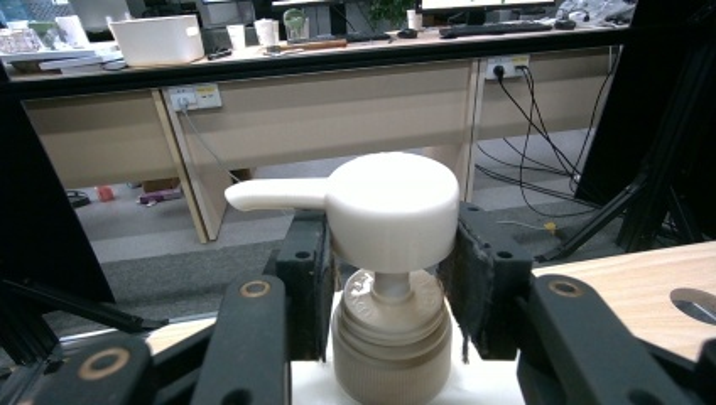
In three-dimensional space, how far apart are the point at [499, 186] and the point at [137, 151]? No need to be exact.
=> 1.6 m
what is distance between the point at [134, 93] and the point at [200, 279]
No need to be exact.
=> 0.7 m
closer one? the point at [522, 211] / the point at [200, 279]
=> the point at [200, 279]
